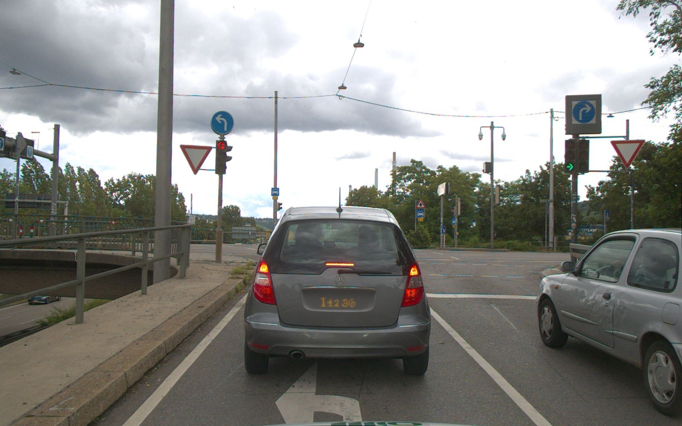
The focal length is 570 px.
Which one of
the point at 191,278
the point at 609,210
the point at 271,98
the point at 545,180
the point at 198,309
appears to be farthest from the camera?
the point at 545,180

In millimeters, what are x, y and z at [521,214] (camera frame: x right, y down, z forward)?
(15921, 422, 52153)

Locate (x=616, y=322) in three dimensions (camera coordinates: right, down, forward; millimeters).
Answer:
(2514, 1005, 5350)

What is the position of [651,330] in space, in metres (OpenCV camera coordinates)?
(2.55, 0.96, 4.80)

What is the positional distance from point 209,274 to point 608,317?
8900 millimetres

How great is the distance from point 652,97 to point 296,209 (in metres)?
19.0

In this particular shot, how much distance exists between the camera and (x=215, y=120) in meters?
15.2

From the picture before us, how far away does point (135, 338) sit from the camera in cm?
596

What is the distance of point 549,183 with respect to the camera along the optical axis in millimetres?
49975

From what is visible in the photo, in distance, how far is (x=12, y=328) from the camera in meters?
44.0

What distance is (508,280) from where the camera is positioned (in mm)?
14283

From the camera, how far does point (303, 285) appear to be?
505 centimetres

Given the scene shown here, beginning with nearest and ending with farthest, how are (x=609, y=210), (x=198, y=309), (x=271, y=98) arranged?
(x=198, y=309) → (x=609, y=210) → (x=271, y=98)

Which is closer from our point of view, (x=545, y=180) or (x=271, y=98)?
(x=271, y=98)

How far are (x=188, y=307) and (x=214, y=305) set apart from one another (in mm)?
406

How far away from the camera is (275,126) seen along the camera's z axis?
1829 inches

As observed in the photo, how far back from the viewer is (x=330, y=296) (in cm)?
503

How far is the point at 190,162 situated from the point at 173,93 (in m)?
3.58

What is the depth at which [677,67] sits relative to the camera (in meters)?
19.5

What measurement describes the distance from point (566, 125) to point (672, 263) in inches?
448

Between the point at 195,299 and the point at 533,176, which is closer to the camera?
the point at 195,299

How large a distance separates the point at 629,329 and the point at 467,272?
1134cm

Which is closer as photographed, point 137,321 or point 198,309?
point 137,321
